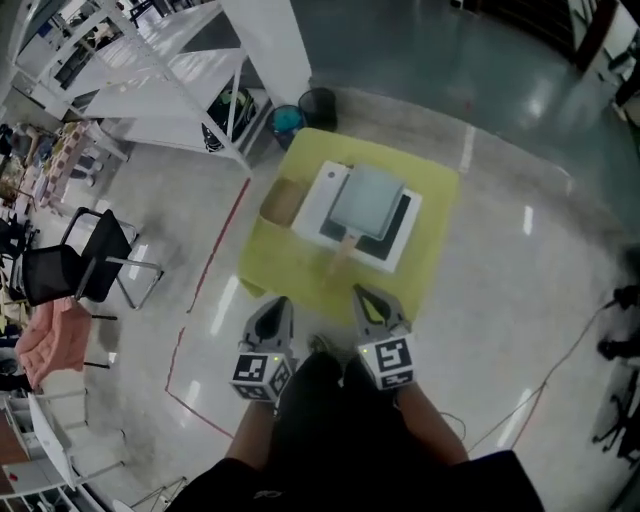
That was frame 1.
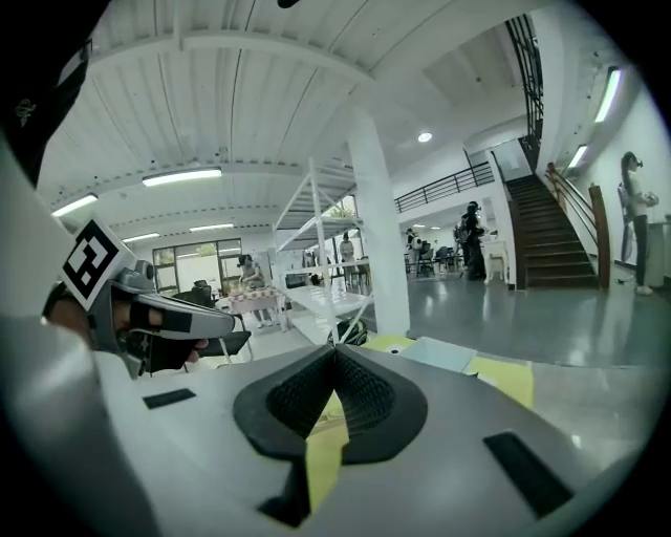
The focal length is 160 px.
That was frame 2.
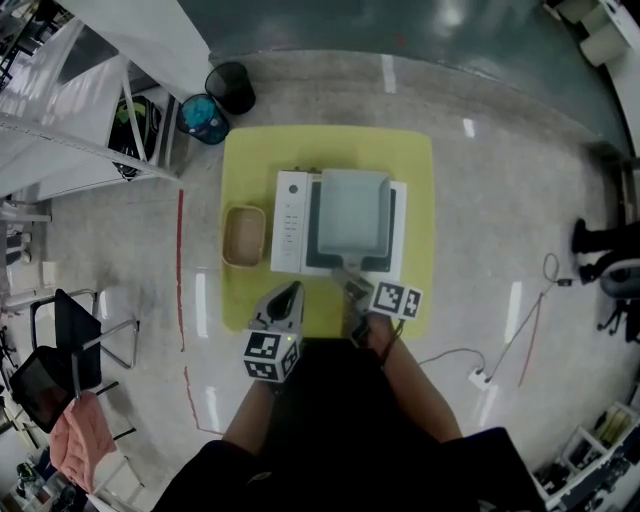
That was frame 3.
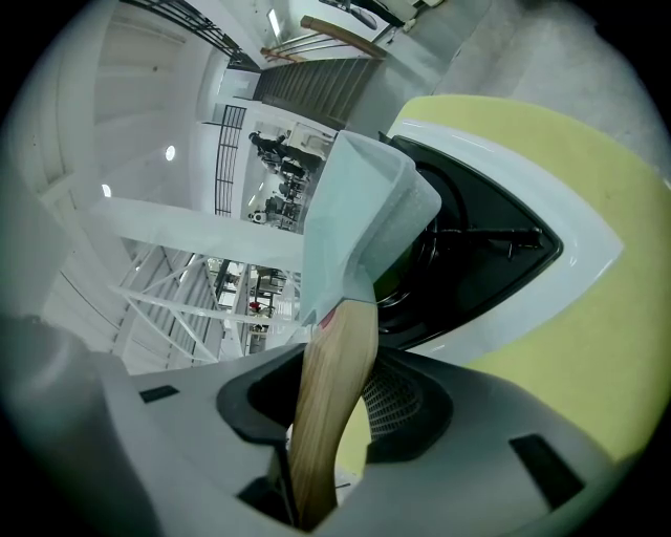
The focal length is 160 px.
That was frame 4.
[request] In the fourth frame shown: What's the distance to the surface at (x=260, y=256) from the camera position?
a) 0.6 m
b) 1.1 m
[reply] b
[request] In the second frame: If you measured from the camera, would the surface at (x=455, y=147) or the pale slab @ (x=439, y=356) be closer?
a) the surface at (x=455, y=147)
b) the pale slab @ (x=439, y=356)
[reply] b
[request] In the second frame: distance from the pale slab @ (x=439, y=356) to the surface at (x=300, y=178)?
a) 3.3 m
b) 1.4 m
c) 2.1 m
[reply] a
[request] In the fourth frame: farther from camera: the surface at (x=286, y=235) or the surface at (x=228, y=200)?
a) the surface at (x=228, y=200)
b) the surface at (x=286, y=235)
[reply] a
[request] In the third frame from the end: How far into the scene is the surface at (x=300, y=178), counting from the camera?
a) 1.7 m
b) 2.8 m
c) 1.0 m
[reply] b
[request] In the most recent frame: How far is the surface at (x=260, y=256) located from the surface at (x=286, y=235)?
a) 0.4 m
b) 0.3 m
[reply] b
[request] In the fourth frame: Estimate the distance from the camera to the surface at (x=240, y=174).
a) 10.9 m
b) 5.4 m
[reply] b
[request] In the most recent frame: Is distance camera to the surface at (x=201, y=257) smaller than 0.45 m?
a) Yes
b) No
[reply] b
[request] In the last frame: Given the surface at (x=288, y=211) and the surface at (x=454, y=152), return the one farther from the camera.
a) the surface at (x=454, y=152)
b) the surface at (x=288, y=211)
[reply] b
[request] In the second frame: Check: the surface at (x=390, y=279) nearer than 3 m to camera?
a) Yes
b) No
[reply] a
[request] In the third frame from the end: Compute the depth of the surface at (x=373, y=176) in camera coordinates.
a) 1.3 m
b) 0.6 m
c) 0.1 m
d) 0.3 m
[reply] a
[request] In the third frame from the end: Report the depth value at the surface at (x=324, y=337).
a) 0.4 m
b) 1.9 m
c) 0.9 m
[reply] b
